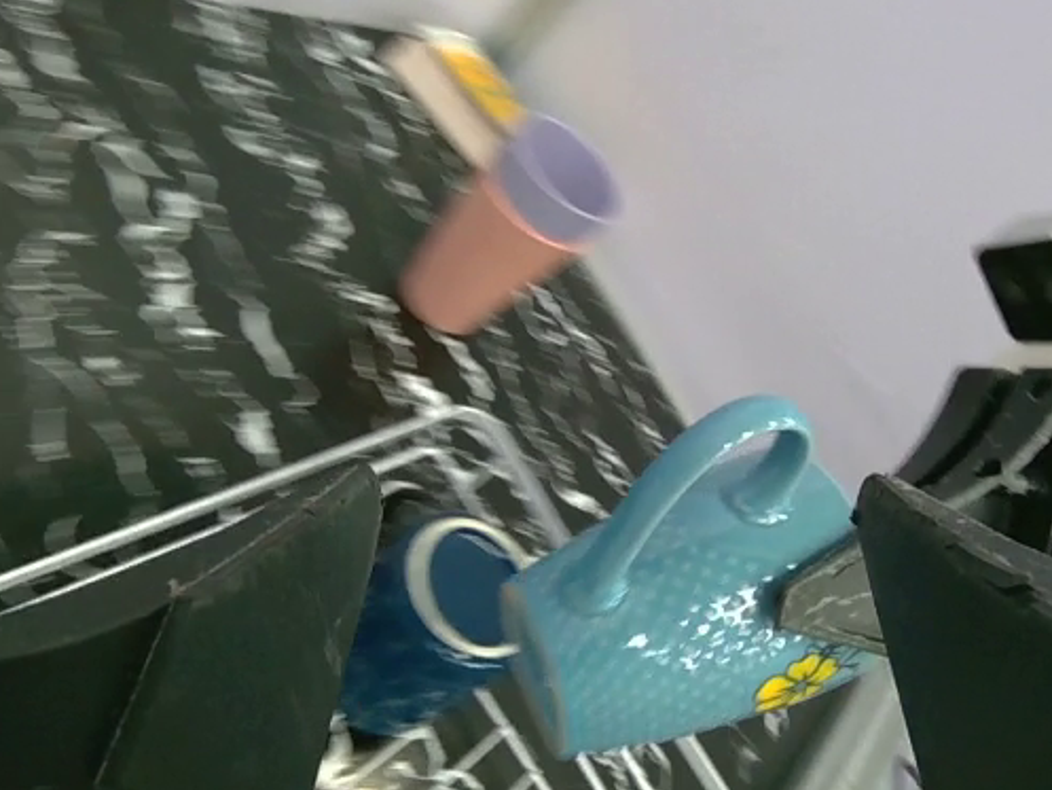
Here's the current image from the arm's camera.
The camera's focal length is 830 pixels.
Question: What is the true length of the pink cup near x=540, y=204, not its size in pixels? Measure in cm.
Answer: about 17.2 cm

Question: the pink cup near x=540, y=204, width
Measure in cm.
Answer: about 7.9 cm

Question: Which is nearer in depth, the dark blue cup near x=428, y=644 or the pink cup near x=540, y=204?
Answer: the dark blue cup

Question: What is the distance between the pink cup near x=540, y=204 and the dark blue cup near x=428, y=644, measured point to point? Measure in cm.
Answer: about 27.4 cm

